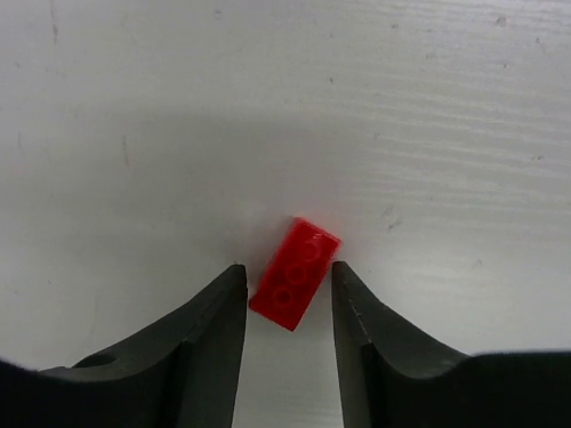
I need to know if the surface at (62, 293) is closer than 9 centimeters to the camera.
No.
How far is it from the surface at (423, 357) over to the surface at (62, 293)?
I get 13.8 centimeters.
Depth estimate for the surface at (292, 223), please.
About 14.7 centimeters.
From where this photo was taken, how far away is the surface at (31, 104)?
The surface at (31, 104) sits about 14.5 centimeters away.
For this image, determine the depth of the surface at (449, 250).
The surface at (449, 250) sits about 14.3 centimeters away.
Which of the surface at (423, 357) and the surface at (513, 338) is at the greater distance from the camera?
Probably the surface at (513, 338).
